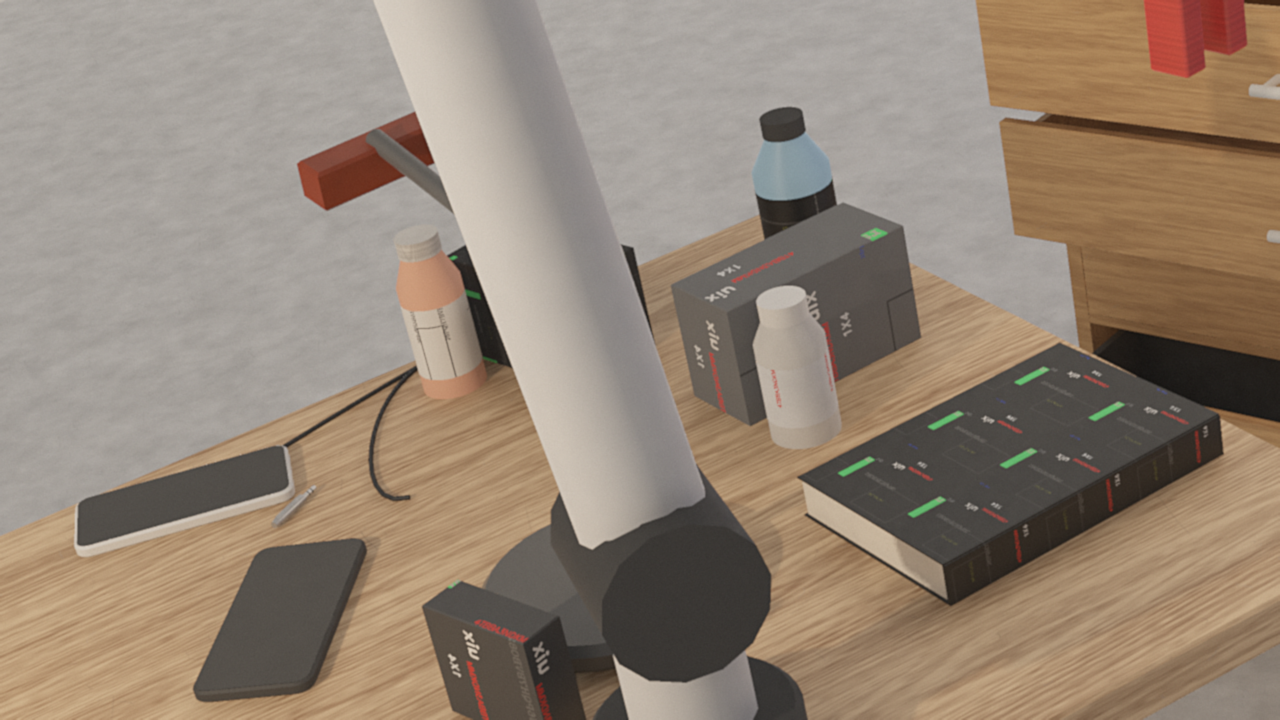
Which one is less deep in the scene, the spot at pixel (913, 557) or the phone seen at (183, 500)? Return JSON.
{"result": "spot at pixel (913, 557)"}
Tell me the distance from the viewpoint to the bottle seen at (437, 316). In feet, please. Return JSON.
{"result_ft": 5.0}
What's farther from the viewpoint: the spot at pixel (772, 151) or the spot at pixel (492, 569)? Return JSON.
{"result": "spot at pixel (772, 151)"}
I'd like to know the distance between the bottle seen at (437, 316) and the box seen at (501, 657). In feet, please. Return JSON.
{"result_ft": 1.3}
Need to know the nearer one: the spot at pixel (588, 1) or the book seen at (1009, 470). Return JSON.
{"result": "book seen at (1009, 470)"}
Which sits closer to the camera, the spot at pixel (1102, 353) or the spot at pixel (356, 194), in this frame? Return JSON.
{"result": "spot at pixel (356, 194)"}
